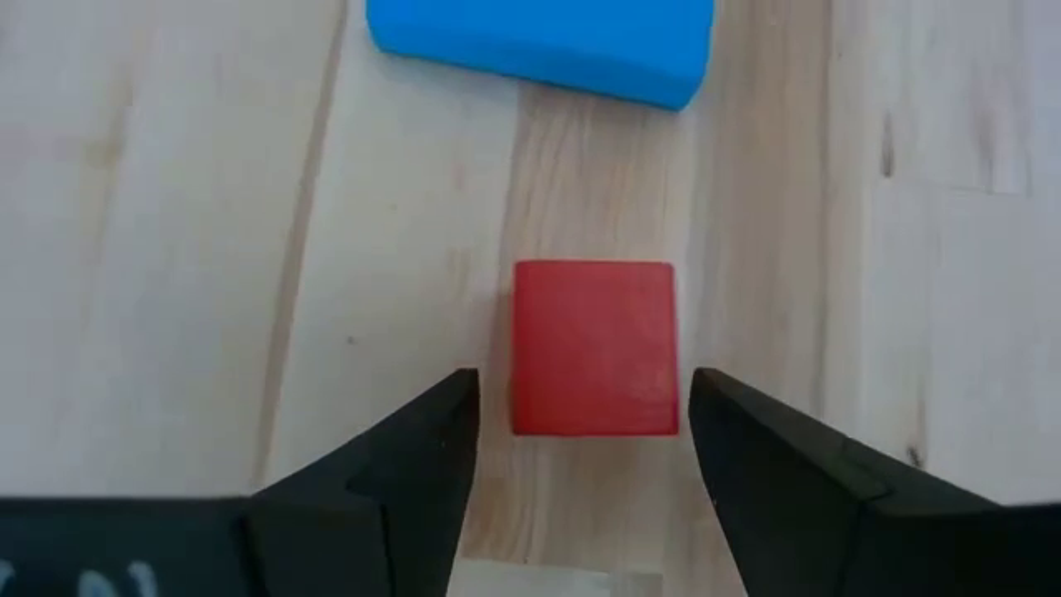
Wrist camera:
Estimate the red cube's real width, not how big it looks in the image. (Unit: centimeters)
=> 2.9 centimeters.
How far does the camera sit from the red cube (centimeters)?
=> 9.4 centimeters.
